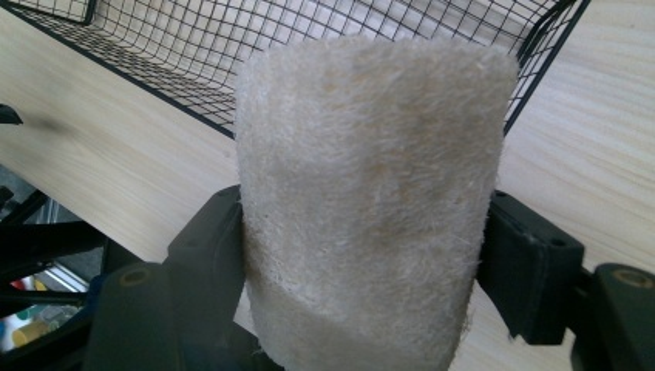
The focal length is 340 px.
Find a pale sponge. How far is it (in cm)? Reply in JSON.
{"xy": [369, 116], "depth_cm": 5.6}
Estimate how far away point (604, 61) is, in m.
0.21
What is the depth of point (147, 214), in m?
0.34
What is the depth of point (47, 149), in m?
0.38
